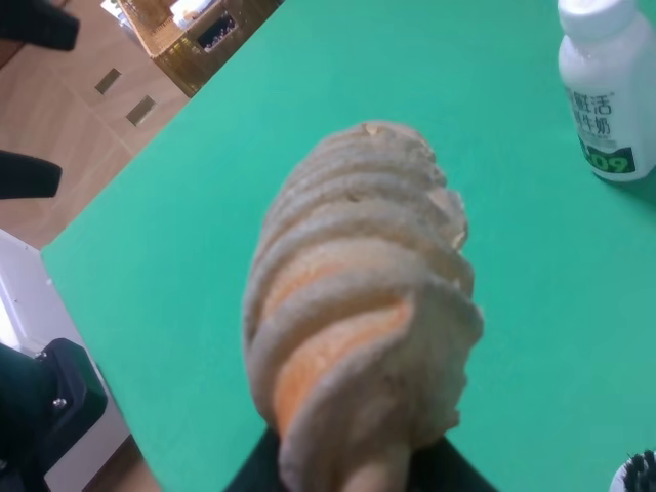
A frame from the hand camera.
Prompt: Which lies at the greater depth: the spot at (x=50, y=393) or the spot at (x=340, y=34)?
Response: the spot at (x=340, y=34)

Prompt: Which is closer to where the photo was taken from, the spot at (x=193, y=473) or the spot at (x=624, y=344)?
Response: the spot at (x=624, y=344)

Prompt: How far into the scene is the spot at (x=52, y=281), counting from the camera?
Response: about 75.0 cm

